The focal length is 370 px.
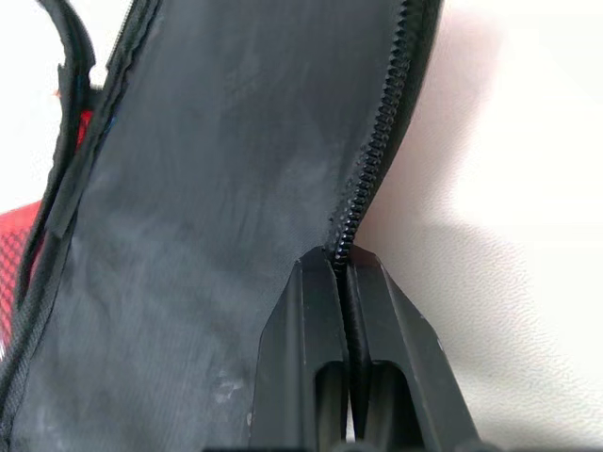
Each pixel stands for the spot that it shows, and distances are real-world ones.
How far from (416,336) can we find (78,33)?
0.222m

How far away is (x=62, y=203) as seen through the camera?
159mm

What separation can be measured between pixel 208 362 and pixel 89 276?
67 millimetres

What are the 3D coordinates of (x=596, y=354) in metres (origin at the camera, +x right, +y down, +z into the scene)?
(0.066, 0.028, 0.081)

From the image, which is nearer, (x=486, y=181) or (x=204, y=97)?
(x=486, y=181)

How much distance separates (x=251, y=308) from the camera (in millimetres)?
105

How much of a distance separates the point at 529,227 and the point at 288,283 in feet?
0.207

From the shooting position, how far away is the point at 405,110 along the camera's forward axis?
3.12 inches

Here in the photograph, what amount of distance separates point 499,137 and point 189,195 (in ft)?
0.319

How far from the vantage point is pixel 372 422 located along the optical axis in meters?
0.063

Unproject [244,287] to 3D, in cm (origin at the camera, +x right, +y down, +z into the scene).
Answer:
(-1.5, 1.8, 10.8)

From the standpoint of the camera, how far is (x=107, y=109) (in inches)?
6.58

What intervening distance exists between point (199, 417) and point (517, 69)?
0.428 feet

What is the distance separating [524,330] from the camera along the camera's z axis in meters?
0.088

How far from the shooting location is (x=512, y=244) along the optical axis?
0.304ft

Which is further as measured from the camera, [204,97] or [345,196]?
[204,97]

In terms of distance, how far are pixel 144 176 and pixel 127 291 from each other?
0.045 metres

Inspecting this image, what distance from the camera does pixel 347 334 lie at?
0.068 m

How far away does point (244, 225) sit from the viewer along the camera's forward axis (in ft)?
0.376

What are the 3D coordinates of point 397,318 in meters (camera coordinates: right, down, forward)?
(0.018, 0.016, 0.065)

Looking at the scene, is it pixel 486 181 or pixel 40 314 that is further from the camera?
pixel 40 314
